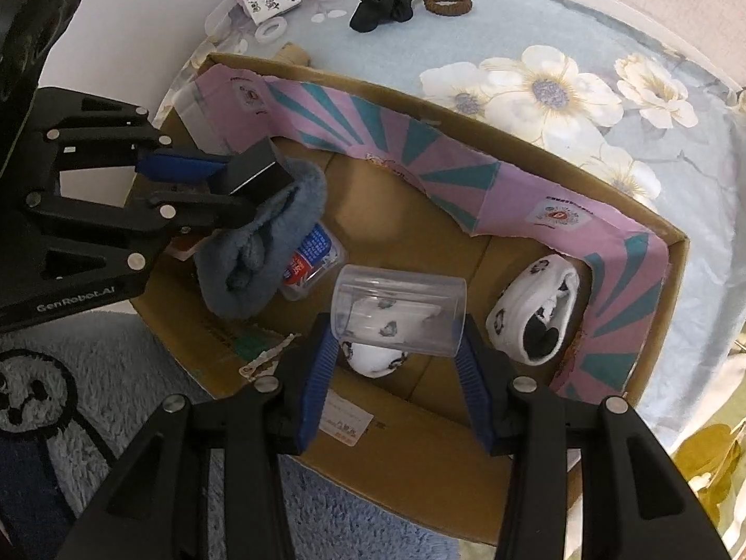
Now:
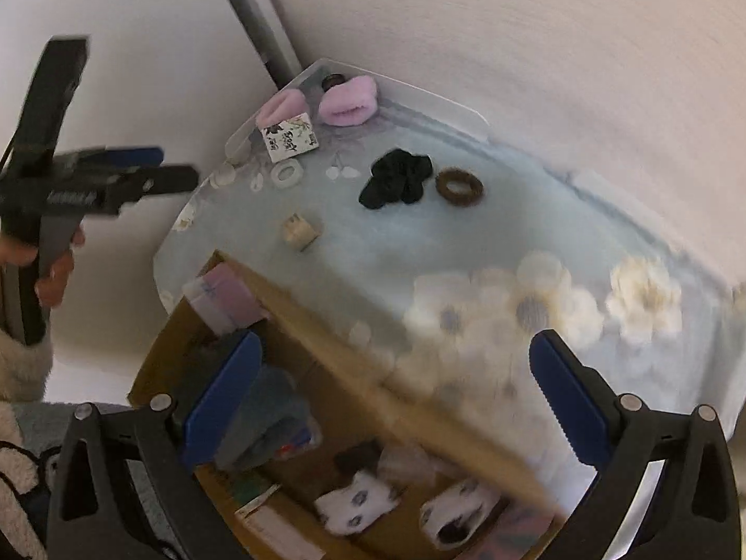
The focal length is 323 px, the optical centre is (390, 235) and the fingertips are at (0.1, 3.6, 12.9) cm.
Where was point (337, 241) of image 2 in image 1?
[333, 61]
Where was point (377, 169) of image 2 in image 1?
out of view
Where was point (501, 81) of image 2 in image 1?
out of view
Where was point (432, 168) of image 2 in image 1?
out of view
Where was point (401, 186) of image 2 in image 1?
[391, 1]
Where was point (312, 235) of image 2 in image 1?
[306, 59]
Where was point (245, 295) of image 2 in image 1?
[241, 109]
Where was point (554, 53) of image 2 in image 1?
out of view
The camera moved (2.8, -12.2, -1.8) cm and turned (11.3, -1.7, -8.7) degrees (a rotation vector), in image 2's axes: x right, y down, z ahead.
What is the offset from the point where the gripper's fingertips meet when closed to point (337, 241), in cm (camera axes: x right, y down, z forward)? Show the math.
Match in image 1: (333, 61)
Lens distortion: too large to triangulate
Estimated depth ≈ 32.6 cm
Right of the camera = (x − centre x) × depth ÷ focal length = (337 − 390) × 32.6 ÷ 323 = -5.3 cm
Down from the camera = (y − centre y) × depth ÷ focal length = (241 − 235) × 32.6 ÷ 323 = 0.6 cm
From the fingertips = (right, down, depth) − fingertips = (-5.3, 0.6, 32.6) − (0.1, 3.6, 12.9) = (-5.4, -3.0, 19.7) cm
Would closing now pinch that exact spot? no
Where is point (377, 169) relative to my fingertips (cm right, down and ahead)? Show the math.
Match in image 1: out of view, so can't triangulate
Estimated depth ≈ 31.8 cm
Right of the camera = (x − centre x) × depth ÷ focal length = (377 − 390) × 31.8 ÷ 323 = -1.3 cm
Down from the camera = (y − centre y) × depth ÷ focal length = (169 − 235) × 31.8 ÷ 323 = -6.5 cm
From the fingertips = (right, down, depth) − fingertips = (-1.3, -6.5, 31.8) − (0.1, 3.6, 12.9) = (-1.4, -10.1, 18.9) cm
Would closing now pinch that exact spot? no
